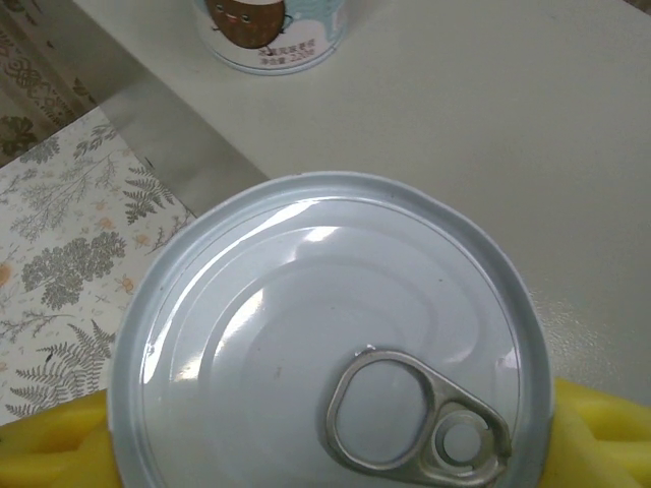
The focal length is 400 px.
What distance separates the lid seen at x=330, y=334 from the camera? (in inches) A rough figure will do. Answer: Estimated at 3 in.
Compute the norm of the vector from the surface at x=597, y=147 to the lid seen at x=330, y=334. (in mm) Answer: Estimated: 172 mm.
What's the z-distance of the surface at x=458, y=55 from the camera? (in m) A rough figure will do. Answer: The depth is 0.20 m.
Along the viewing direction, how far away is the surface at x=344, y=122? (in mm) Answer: Somewhere near 179 mm.
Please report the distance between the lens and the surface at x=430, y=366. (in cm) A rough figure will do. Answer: Around 7 cm.
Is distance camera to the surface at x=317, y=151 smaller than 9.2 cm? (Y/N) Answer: N
